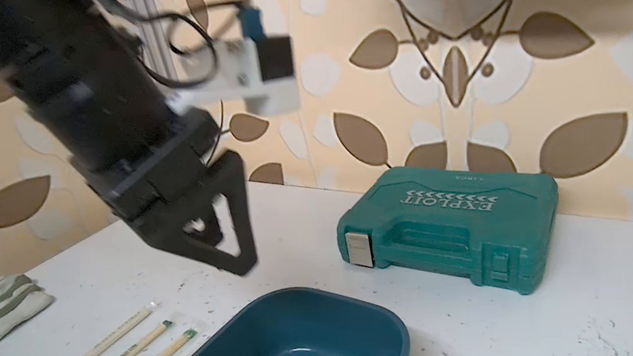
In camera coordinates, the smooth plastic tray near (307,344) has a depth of 42.2 centimetres.
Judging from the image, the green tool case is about 24.0 centimetres long.
